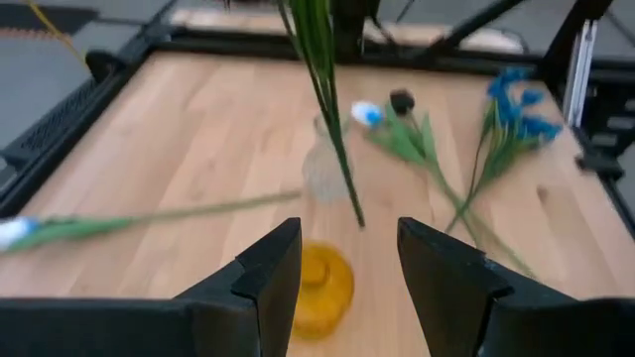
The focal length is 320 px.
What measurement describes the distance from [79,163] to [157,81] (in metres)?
0.196

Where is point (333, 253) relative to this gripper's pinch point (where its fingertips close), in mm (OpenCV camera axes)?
(1, 37, 141)

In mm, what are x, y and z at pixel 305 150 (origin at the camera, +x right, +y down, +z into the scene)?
(-21, -44, 454)

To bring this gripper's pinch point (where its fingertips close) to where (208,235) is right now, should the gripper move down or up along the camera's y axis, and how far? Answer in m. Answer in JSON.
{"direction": "down", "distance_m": 0.042}

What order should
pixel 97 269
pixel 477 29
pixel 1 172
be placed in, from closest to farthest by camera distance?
pixel 97 269, pixel 477 29, pixel 1 172

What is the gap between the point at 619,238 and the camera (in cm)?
37.1

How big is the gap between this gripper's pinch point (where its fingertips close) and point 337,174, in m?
0.257

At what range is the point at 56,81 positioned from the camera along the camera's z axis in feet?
6.643

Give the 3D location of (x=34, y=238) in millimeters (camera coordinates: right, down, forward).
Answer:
(-296, 59, 330)

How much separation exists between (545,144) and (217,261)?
0.481 meters

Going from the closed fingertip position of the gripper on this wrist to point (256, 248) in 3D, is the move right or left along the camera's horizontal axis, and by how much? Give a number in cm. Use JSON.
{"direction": "left", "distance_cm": 2.6}

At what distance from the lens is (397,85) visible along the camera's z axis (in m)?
0.556

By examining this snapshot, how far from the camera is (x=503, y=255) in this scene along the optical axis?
354 millimetres

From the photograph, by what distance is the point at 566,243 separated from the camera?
0.365m

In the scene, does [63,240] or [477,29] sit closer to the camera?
[63,240]

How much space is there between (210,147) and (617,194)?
0.546m

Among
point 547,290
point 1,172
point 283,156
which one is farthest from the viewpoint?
point 1,172

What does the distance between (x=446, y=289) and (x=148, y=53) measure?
0.682 metres

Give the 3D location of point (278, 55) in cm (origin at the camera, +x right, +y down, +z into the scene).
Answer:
(-7.7, -23.4, 59.3)

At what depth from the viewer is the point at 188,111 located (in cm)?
50.4

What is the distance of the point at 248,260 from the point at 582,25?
644mm

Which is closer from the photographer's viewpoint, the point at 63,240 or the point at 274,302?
the point at 274,302

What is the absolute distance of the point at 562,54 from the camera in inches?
20.60

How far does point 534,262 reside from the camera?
1.149ft

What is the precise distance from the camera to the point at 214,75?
1.858 feet

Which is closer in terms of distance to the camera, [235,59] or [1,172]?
[235,59]

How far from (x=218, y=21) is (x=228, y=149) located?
0.383 meters
